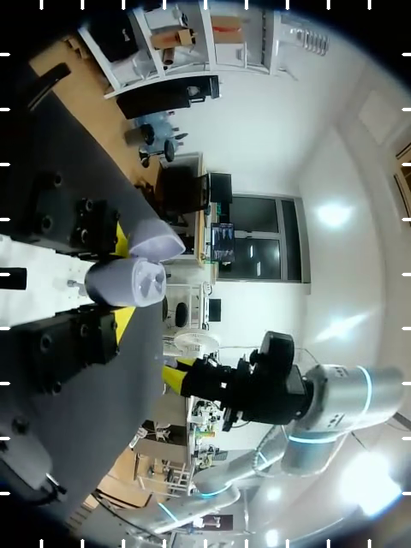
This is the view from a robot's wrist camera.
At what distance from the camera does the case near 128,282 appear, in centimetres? about 8 centimeters
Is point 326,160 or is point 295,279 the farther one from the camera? point 295,279
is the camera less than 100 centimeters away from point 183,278 no
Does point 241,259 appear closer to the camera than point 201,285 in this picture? no
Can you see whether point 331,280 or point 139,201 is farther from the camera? point 331,280
